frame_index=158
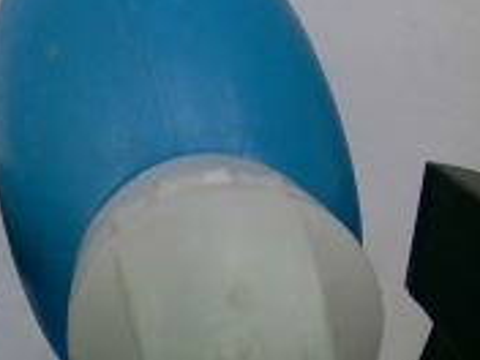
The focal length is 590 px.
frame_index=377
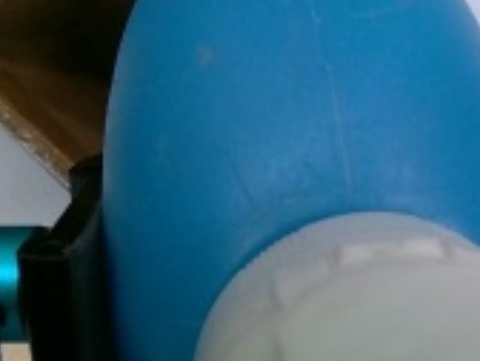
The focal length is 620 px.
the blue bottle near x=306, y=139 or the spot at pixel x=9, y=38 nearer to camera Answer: Closer: the blue bottle near x=306, y=139
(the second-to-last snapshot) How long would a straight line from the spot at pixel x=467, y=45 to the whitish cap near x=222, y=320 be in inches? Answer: Best guess: 10 inches.
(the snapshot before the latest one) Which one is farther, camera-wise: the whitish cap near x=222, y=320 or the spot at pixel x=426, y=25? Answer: The spot at pixel x=426, y=25 is deeper.
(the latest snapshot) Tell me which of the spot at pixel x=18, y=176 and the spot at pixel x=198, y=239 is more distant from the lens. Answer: The spot at pixel x=18, y=176 is further away.
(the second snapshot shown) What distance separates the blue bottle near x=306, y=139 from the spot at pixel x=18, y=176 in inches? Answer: It comes to 12 inches.
